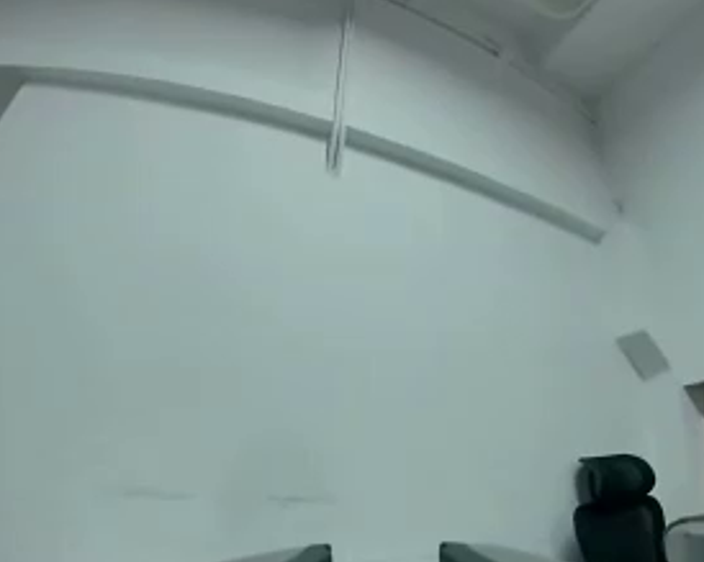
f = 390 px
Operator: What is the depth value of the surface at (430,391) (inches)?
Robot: About 38.8 in
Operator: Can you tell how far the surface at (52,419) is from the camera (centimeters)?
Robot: About 68.6 cm
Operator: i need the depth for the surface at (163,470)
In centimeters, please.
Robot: About 71.1 cm
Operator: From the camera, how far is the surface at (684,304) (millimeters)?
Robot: About 1295 mm
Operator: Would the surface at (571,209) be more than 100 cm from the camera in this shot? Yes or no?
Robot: Yes
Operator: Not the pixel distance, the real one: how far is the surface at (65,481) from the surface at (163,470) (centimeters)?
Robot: About 20.8 cm
